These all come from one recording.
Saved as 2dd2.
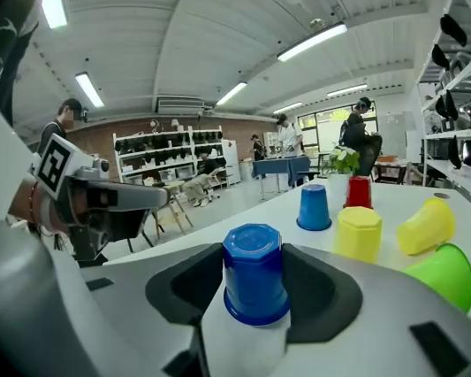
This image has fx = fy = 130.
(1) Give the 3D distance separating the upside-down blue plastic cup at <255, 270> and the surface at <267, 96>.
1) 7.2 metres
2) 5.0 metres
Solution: 2
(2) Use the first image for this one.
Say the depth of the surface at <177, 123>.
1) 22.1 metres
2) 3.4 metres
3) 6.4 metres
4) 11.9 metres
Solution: 2
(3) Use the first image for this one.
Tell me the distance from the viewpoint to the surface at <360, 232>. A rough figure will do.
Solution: 0.1 metres
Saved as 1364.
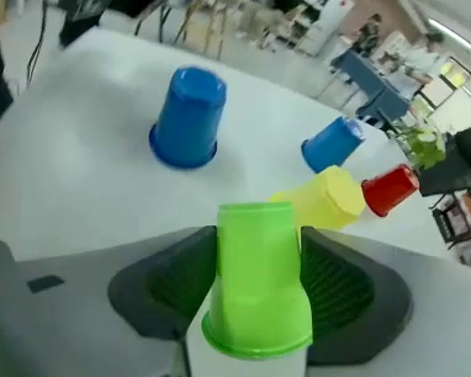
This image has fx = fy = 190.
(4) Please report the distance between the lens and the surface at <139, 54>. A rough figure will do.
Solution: 0.2 metres
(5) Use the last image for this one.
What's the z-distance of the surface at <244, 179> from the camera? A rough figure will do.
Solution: 0.2 metres
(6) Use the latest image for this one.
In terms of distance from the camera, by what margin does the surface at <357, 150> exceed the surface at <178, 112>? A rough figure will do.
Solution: 0.2 metres
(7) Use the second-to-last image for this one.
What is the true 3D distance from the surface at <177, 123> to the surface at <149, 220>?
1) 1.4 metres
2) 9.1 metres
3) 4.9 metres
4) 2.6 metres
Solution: 4
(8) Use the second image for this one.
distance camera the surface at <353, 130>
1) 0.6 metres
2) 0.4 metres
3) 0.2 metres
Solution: 3
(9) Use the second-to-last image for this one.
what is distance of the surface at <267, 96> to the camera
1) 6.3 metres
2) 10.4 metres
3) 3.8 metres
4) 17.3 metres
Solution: 3
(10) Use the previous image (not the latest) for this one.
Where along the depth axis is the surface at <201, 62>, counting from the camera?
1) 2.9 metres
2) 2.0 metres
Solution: 2
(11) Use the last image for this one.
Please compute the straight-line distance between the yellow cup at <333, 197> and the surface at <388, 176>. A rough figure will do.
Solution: 0.2 metres
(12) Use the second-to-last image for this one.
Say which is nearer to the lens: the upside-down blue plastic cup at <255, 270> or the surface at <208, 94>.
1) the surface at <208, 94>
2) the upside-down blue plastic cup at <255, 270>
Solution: 2
